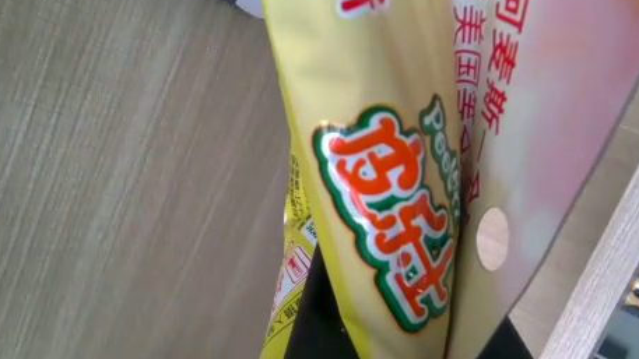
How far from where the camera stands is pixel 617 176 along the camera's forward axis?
289mm

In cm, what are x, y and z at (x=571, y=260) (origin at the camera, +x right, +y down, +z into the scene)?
(17.2, 5.5, 30.0)

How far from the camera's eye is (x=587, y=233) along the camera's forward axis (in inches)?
11.43

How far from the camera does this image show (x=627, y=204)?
26.7cm

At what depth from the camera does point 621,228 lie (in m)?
0.263

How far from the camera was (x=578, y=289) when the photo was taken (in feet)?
0.892

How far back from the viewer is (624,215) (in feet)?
0.872

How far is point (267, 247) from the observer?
1.255 feet

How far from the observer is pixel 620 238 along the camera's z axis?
262mm

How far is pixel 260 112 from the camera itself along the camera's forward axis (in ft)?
1.079
